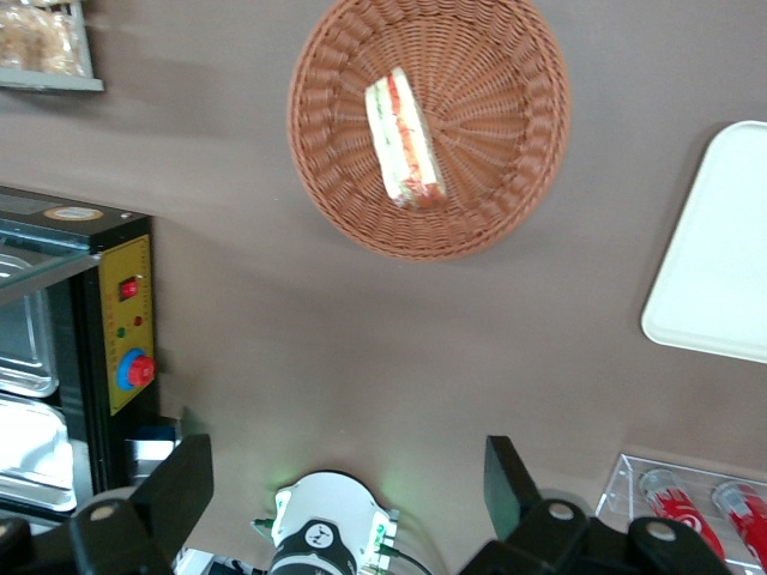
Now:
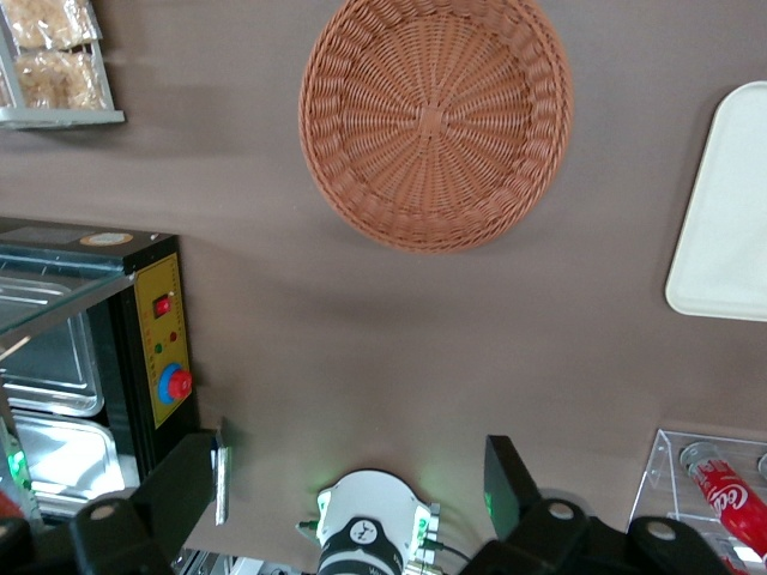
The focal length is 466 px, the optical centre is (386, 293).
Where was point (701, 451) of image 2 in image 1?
[661, 478]
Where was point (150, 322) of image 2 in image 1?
[114, 305]
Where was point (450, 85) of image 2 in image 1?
[447, 90]
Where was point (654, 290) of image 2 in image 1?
[631, 317]
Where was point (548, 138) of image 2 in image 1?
[541, 155]
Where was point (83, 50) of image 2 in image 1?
[62, 11]
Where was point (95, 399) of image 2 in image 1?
[48, 380]
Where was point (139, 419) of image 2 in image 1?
[94, 404]
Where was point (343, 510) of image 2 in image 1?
[300, 512]
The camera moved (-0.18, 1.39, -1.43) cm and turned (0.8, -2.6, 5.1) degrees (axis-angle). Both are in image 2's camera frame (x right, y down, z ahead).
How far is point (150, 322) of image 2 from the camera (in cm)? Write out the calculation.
In image 1: (114, 305)
Lens distortion: small
Without the rotation = (114, 305) rotated by (-0.8, 2.6, -5.1) degrees = (144, 334)
Parallax in y = 334 - 322 = 12 px
Pixels from centre = 334 - 293 = 41 px
Depth = (focal length · move down - pixels from centre · move ahead) / parallax = (466 · 1.39 - 41 · (-1.43)) / 12 = (647.74 - (-58.63)) / 12 = 706.37 / 12 = 58.9 cm
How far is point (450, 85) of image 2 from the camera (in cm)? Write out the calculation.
In image 1: (447, 90)
Lens distortion: small
Without the rotation = (447, 90) rotated by (-0.8, 2.6, -5.1) degrees = (450, 91)
Parallax in y = 91 - 85 = 6 px, too small to triangulate
Depth ≈ 52.4 cm
